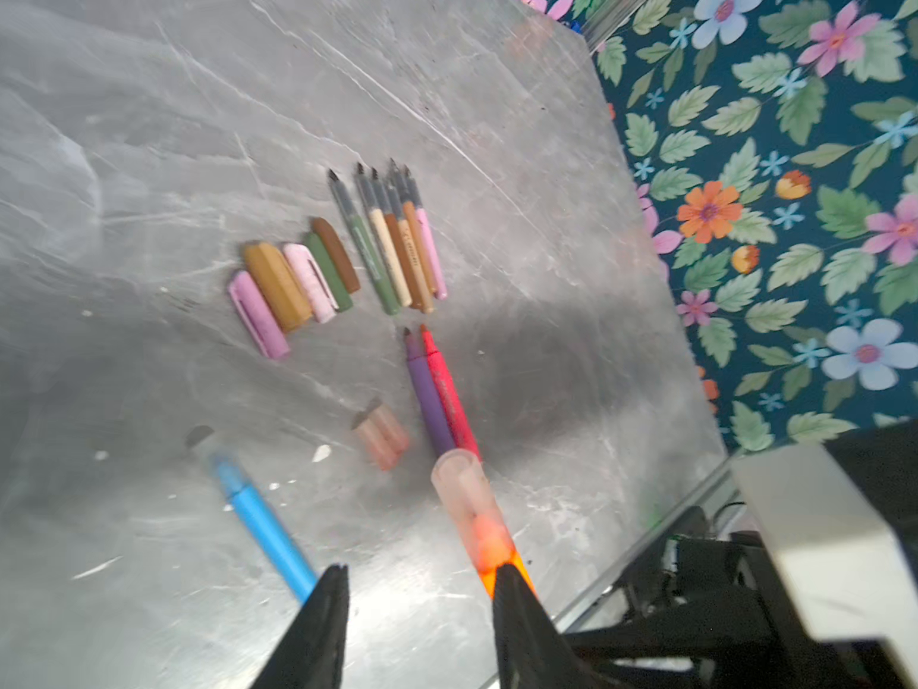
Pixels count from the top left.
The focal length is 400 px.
Which direction, right or left, would a robot push the red pen at (445, 385) to get it to the blue pen at (242, 497)? Return JSON.
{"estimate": "left"}
Which direction, right or left, gets the purple marker at (417, 363) over to the blue pen at (242, 497)? Return JSON.
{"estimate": "left"}
In the frame, which way do you look from the blue pen at (242, 497) to find the red pen at (445, 385): down or up? Return JSON.
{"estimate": "up"}
